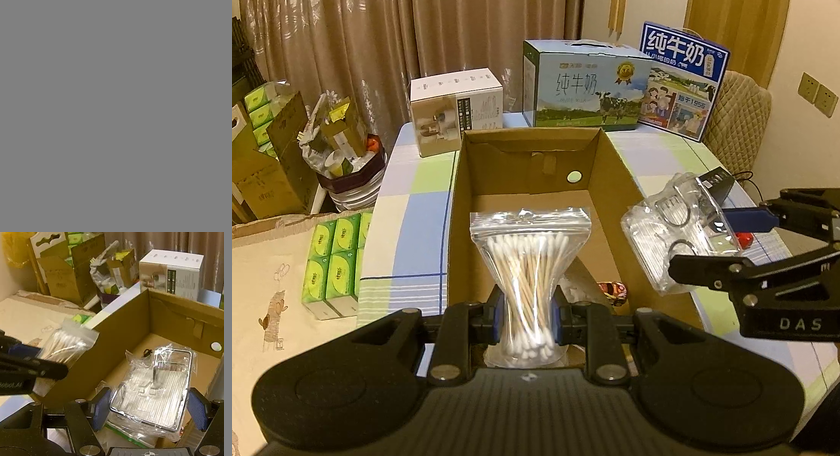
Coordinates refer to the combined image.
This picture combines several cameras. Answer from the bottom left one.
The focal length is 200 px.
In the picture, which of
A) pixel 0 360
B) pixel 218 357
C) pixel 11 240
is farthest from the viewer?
pixel 11 240

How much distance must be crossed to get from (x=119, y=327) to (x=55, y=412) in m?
0.330

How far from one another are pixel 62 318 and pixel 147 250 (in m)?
0.926

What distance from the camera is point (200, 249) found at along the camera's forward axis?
1284 mm

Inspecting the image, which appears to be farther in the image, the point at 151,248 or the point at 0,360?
the point at 151,248

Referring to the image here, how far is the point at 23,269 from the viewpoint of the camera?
1506 mm

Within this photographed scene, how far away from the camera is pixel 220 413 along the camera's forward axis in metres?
0.074

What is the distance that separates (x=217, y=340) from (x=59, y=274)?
1.060 metres

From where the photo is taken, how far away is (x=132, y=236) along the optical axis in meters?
1.537

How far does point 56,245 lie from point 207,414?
4.733 feet

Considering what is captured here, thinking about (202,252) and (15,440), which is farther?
(202,252)

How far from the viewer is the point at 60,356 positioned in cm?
20.4

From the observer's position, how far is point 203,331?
1.311 ft

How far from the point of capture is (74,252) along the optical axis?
1075 millimetres

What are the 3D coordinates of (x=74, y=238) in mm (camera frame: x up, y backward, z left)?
(742, -1308, 294)

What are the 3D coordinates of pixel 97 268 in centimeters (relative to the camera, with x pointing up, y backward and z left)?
(44.1, -113.6, 9.5)

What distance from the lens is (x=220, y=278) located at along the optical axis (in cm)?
131.3

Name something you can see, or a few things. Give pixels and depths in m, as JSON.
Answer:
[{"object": "wrapped metal rack", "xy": [155, 386], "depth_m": 0.135}]
